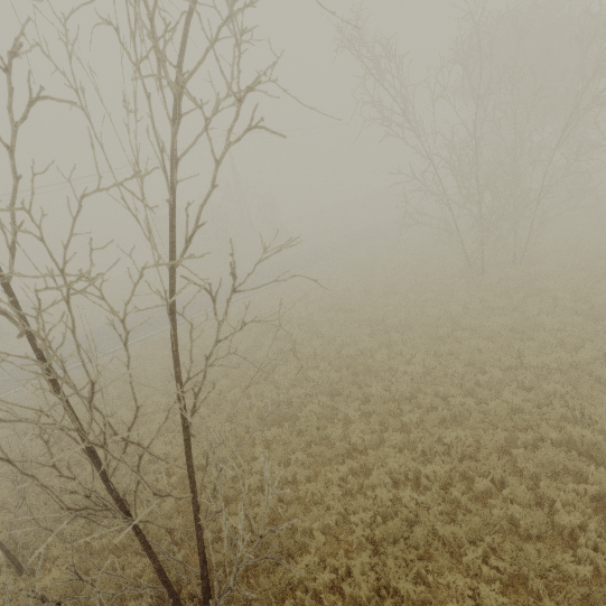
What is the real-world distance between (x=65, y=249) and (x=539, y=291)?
1728cm

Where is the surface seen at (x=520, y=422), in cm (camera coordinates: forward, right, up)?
(901, 548, -305)

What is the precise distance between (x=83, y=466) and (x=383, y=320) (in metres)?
13.0

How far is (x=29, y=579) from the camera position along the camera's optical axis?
7.93 metres

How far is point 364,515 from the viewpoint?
7209mm

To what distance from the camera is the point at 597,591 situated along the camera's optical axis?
5403mm

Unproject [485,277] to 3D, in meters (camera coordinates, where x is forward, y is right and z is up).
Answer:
(17.10, 8.55, 1.16)

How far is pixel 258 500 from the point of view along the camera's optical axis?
8.55 metres

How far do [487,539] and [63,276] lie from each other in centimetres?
800

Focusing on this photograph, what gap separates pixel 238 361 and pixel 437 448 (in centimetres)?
965

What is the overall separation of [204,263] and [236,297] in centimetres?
1812

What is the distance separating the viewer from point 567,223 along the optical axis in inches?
904

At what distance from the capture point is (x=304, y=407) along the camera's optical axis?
38.9 feet

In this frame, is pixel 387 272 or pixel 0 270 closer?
pixel 0 270

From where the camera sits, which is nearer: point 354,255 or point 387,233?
point 354,255

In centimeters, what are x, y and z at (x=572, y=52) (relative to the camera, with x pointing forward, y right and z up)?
(2429, 1723, 1595)

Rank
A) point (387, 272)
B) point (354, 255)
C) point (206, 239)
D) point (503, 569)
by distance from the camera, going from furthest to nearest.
point (206, 239), point (354, 255), point (387, 272), point (503, 569)

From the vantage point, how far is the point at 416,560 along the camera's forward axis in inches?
244

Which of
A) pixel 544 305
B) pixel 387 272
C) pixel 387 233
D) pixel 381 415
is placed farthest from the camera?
pixel 387 233

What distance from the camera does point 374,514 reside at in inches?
302

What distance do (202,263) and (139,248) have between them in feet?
110

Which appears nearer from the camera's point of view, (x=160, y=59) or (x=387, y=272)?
(x=160, y=59)
